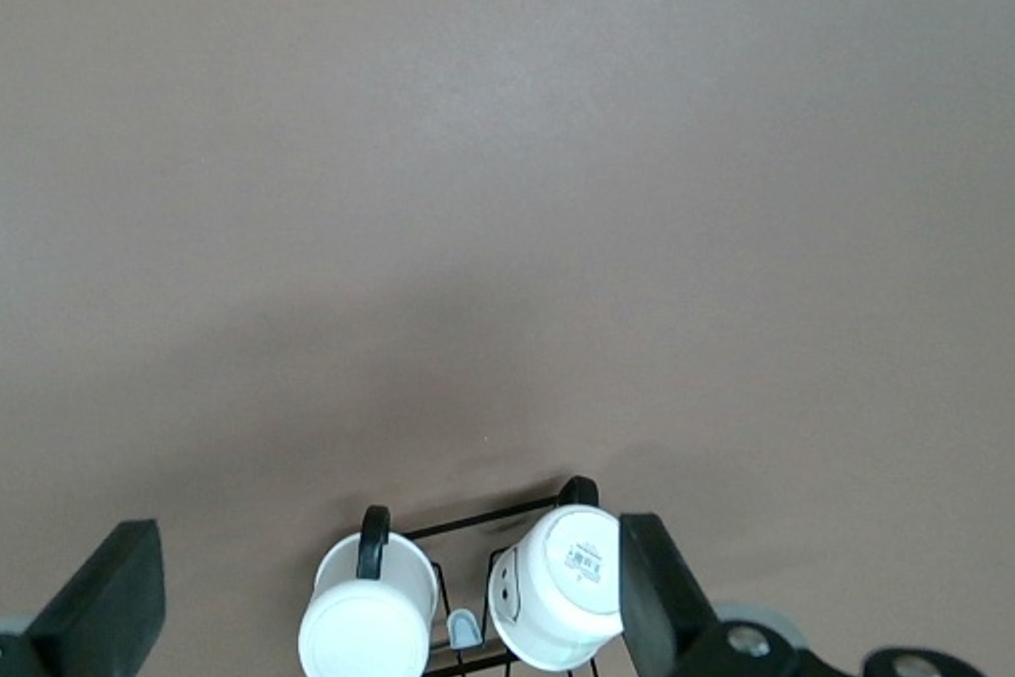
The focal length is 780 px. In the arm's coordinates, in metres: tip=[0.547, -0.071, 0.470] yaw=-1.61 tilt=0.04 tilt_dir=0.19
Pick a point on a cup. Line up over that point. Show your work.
Cup: at (555, 583)
Going straight down, the gripper lands at: (429, 274)
Gap right in the picture ≈ 0.084 m
Gap up in the picture ≈ -0.195 m
Picture right, in the arm's axes = (cos(yaw), sin(yaw)) = (cos(-1.61), sin(-1.61)) = (-0.039, -0.999)
Picture up, in the arm's axes = (-sin(yaw), cos(yaw)) = (0.999, -0.039)
Move = gap right · picture right + gap up · picture up = 0.084 · (-0.039, -0.999) + (-0.195) · (0.999, -0.039) = (-0.198, -0.076) m
Goal = tip + move = (0.547, -0.071) + (-0.198, -0.076) = (0.349, -0.147) m
Distance to move = √((-0.198)² + (-0.076)²) = 0.212 m
Already lined up (within 0.02 m)? 0.212 ≥ 0.02, so no
